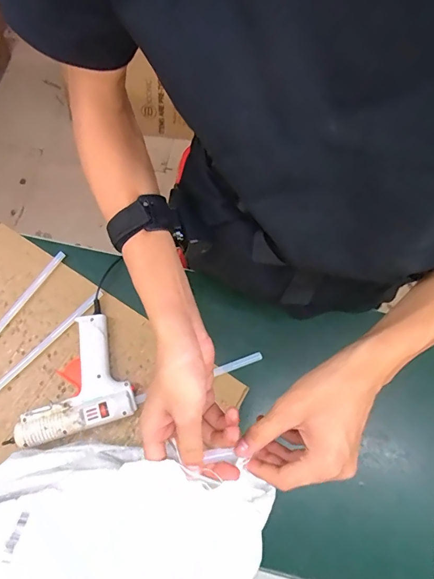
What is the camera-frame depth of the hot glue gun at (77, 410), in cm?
59.1
